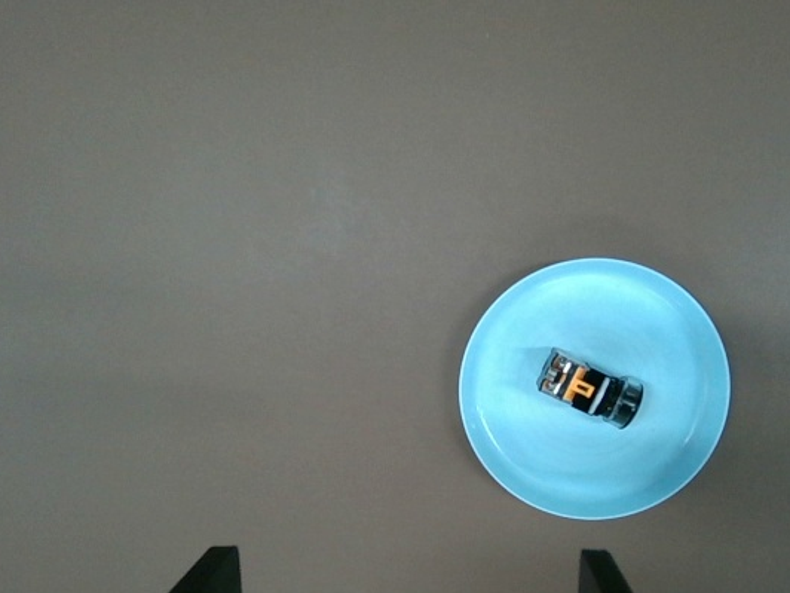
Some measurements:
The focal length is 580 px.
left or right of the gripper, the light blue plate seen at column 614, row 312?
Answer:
right
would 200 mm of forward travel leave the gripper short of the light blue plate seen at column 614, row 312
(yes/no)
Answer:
yes
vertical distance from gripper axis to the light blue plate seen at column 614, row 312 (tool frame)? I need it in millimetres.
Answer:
up by 76 mm
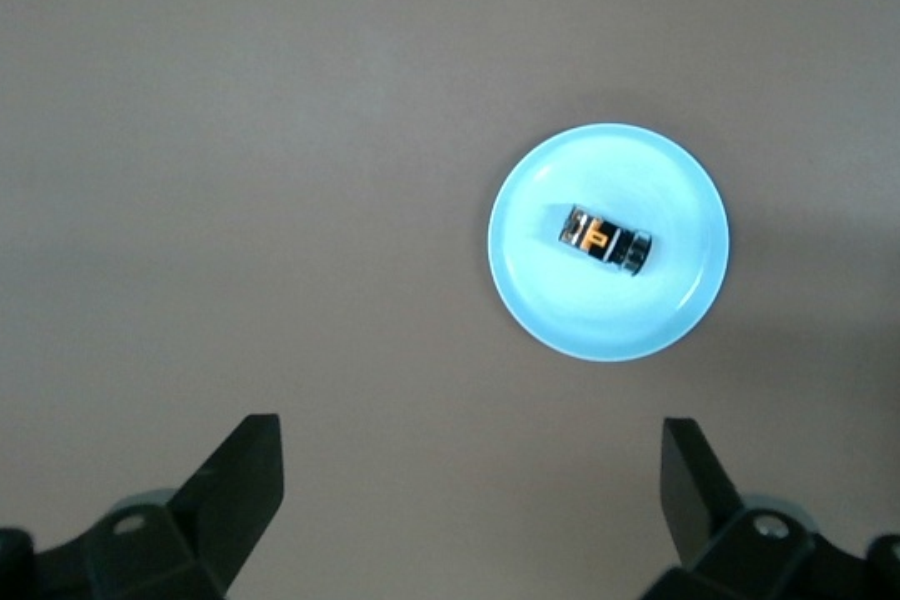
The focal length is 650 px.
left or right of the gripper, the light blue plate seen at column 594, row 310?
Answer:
right
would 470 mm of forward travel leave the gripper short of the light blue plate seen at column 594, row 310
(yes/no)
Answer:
no
